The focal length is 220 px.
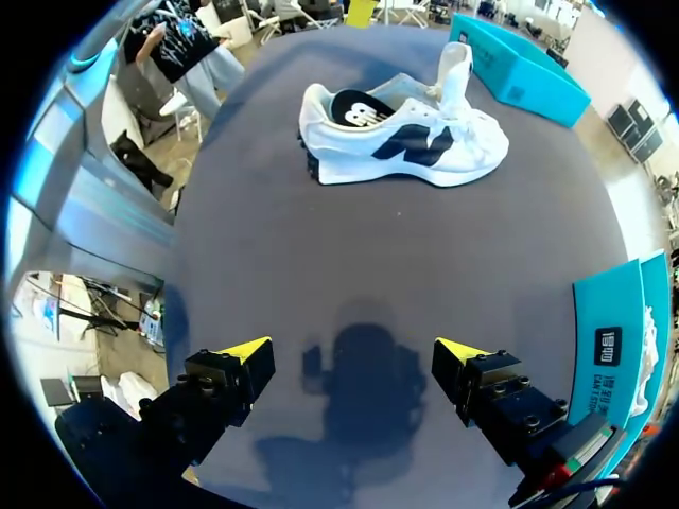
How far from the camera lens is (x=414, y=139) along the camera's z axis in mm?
211

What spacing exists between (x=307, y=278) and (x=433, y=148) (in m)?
0.209

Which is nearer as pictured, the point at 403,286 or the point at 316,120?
the point at 316,120

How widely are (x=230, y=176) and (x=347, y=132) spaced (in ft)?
0.700

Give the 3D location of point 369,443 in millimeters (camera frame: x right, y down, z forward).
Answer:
(18, 214, 196)

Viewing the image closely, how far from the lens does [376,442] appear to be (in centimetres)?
19.6

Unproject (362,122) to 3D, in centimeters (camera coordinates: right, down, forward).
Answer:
(0.9, -15.6, 21.7)

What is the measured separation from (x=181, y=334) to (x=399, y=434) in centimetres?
31.8

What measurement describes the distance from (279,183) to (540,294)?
397mm

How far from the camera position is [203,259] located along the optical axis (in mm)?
266

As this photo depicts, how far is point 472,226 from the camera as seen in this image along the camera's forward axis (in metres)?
0.256

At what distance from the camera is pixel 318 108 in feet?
0.613

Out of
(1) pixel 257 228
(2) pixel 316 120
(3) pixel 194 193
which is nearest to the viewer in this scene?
(2) pixel 316 120

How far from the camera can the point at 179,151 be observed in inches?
55.45

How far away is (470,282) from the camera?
23.8cm

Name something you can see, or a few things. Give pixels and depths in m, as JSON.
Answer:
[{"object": "shoe", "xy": [403, 137], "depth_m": 0.208}]

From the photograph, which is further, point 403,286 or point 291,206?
point 291,206

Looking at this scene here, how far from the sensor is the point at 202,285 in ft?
0.840
